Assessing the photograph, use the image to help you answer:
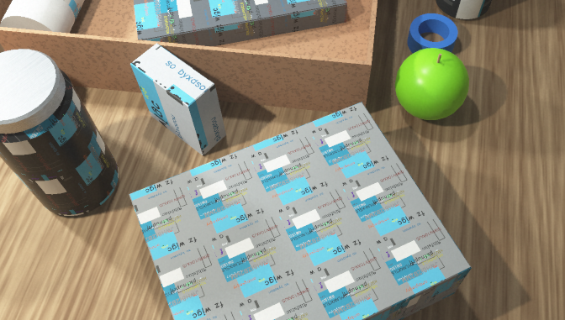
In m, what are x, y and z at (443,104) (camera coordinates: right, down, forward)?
(0.145, -0.050, 0.511)

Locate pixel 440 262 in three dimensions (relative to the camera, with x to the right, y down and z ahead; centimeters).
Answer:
(11.5, 7.5, 41.5)

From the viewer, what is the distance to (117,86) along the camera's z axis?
0.583 metres

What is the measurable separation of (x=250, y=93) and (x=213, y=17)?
0.329 ft

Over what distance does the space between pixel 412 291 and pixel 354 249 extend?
0.167ft

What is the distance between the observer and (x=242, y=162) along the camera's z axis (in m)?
0.466

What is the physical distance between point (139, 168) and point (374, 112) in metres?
0.232

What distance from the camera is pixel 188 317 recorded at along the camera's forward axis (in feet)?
1.318

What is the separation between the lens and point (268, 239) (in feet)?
1.410

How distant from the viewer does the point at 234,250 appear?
42.6 centimetres

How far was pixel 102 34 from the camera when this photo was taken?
625 mm

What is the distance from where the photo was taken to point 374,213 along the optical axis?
437 mm

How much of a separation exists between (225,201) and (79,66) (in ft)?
0.748

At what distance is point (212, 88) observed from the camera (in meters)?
0.488

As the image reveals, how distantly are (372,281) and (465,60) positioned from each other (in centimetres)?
29.3

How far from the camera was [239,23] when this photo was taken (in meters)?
0.591

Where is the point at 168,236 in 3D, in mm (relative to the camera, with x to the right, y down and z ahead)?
(-86, 58, 435)
